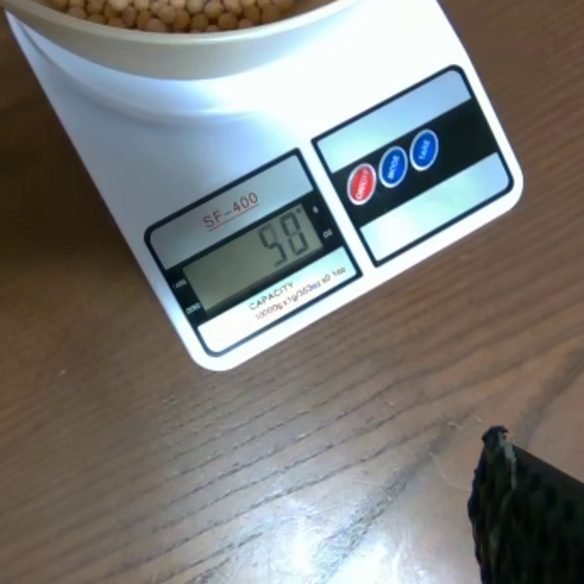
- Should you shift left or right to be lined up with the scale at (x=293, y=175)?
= right
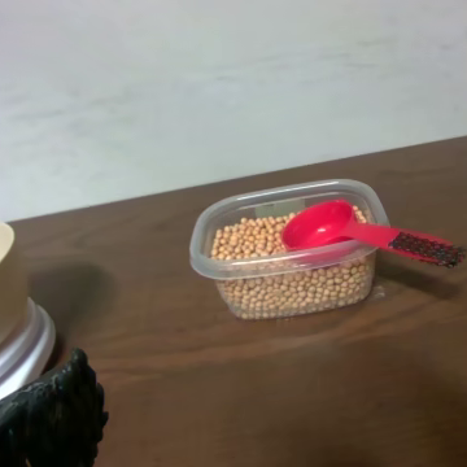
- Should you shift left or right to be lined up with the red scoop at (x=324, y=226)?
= right
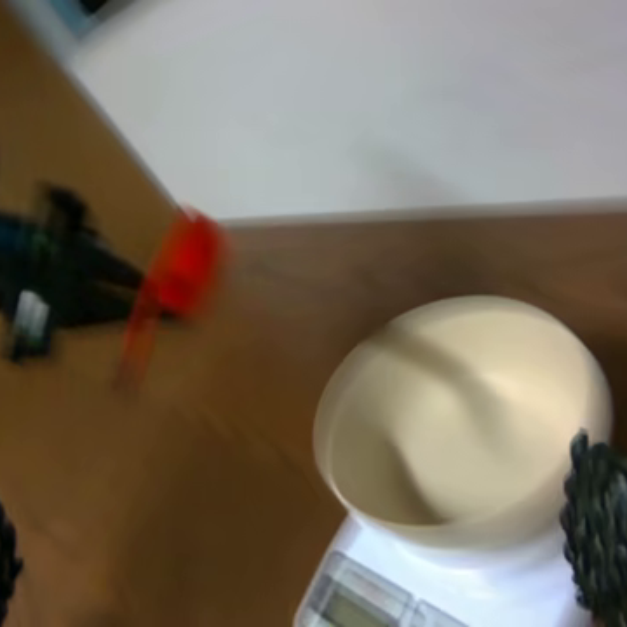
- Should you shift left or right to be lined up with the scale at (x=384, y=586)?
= right
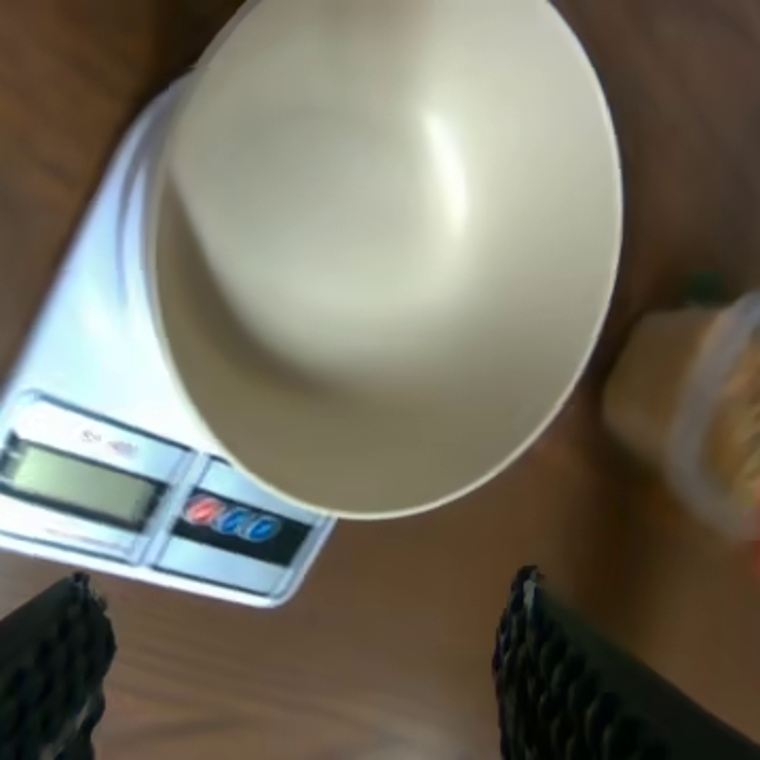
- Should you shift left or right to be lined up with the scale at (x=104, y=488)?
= left
